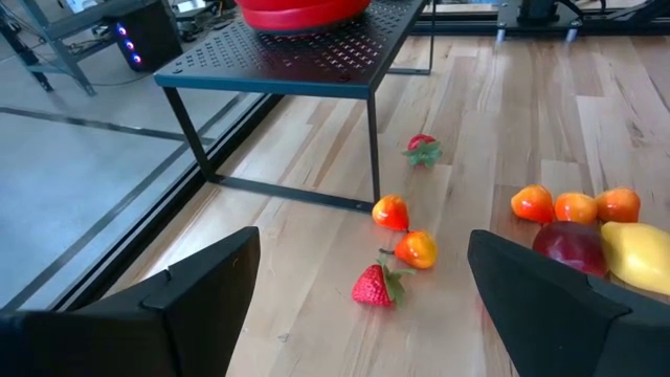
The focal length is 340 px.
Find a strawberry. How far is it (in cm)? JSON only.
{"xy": [378, 289], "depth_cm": 25.3}
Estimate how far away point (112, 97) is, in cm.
268.0
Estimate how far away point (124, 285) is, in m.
0.32
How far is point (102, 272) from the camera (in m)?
0.31
